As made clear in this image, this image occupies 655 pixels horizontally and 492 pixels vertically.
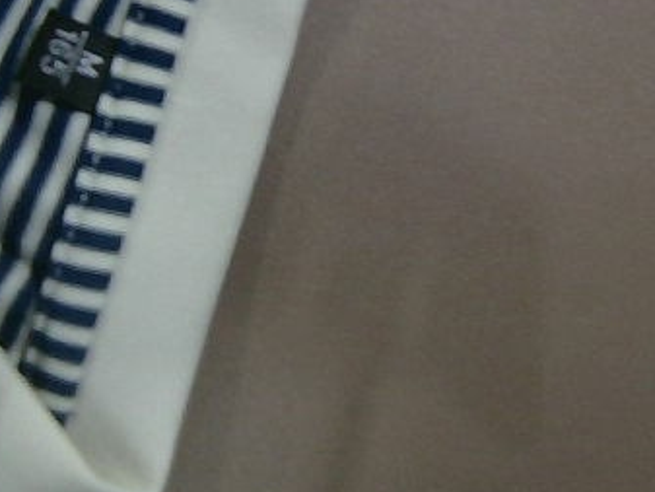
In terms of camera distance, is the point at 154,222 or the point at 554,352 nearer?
the point at 154,222

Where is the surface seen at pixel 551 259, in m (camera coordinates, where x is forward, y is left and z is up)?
(0.194, -0.049, -0.003)

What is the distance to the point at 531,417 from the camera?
0.196 m

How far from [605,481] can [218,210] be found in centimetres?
10.8

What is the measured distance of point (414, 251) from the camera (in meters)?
0.185

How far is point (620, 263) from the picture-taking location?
0.199 metres

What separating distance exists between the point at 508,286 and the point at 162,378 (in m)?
0.074

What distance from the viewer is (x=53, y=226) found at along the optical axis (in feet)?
0.524

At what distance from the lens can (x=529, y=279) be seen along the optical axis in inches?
7.59

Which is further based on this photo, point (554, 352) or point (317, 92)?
point (554, 352)

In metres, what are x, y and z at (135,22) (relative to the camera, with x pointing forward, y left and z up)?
(0.160, 0.034, 0.040)

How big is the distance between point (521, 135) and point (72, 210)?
92 mm

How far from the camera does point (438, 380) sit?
0.622 feet

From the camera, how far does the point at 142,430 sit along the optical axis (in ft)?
0.542

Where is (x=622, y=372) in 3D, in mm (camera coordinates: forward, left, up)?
(202, -67, -29)

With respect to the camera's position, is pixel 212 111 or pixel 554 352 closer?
pixel 212 111

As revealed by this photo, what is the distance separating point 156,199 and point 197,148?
1.2 cm

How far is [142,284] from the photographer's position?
163mm

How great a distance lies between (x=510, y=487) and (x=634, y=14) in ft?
0.353

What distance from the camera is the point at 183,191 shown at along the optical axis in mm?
165

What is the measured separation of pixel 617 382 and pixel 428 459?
0.047 meters
